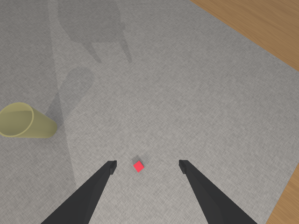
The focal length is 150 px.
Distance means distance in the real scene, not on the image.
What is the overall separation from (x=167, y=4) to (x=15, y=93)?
56.9cm

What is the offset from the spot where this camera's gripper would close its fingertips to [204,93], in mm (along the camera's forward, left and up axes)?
(302, -163, 98)

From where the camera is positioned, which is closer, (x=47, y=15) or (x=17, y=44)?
(x=17, y=44)

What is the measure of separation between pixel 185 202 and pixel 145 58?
412 millimetres

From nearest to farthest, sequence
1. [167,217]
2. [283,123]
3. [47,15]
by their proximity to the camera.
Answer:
[167,217], [283,123], [47,15]

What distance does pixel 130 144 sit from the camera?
37.7 centimetres

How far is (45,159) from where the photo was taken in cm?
35.9

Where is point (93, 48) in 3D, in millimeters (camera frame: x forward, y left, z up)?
(462, 179, 201)

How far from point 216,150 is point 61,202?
39.4 centimetres

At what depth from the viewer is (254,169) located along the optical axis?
0.370 metres

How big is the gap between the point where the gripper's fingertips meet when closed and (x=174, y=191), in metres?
0.273

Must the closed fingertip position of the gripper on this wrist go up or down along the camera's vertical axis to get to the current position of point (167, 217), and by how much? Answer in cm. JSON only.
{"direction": "down", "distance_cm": 19.6}

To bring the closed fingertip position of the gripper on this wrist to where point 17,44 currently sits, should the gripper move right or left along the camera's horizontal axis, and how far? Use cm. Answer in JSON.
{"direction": "left", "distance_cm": 41.2}

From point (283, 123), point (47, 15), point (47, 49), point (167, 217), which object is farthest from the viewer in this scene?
point (47, 15)

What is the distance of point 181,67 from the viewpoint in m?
0.453

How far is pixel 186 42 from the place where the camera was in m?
0.481

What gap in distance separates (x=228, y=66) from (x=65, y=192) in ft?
1.877

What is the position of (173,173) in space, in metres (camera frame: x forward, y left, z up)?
(0.360, -0.061, -0.152)

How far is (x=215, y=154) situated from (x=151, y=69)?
0.990 ft

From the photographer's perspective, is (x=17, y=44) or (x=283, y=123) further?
(x=17, y=44)

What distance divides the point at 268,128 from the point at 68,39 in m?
0.658

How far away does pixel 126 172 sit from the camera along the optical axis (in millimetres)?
357

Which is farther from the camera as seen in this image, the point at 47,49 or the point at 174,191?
the point at 47,49

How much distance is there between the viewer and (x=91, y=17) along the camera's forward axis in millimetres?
499

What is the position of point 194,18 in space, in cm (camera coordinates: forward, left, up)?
(51.4, -15.8, 33.0)

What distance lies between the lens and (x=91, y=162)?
0.361 m

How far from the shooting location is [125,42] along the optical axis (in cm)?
47.3
